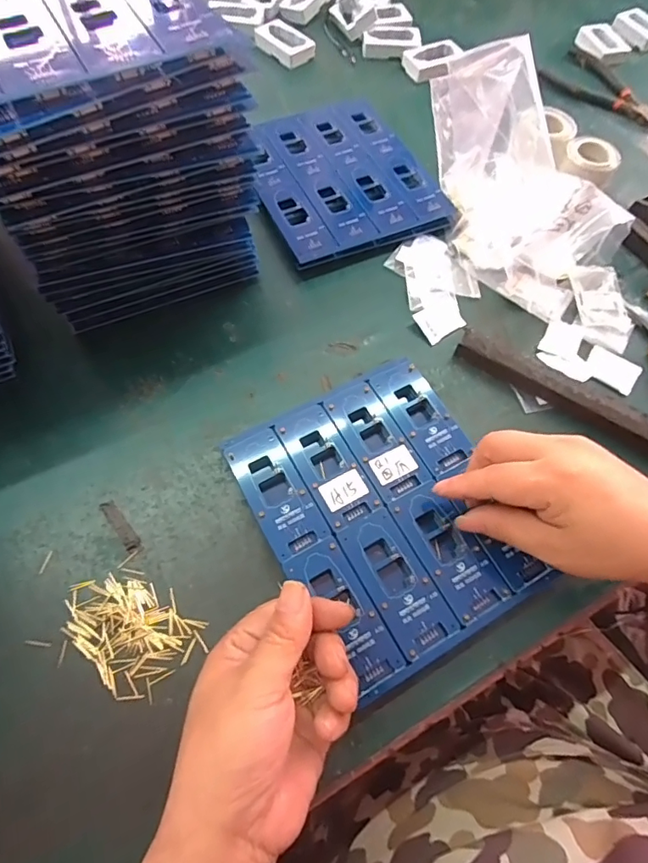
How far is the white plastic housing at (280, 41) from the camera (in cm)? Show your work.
Edge pixels: (258, 26), (309, 61)
Actual span: about 7.4 cm
Span in the image = sqrt((309 - 258)^2 + (61 - 26)^2) = 62 px
Focal length: about 490 px
Depth = focal length * actual span / span in the image = 490 * 7.4 / 62 = 58.5 cm
